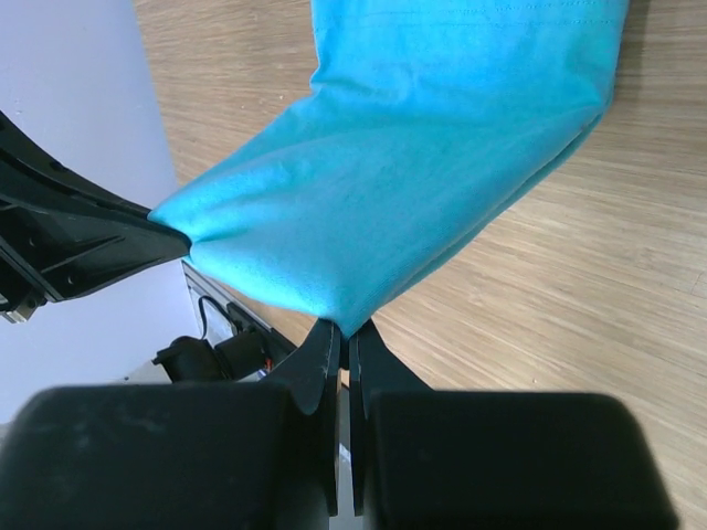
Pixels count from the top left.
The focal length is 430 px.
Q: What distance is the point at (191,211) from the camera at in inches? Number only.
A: 9.3
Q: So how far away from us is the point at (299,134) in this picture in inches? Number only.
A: 10.0
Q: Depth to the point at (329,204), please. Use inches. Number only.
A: 7.6
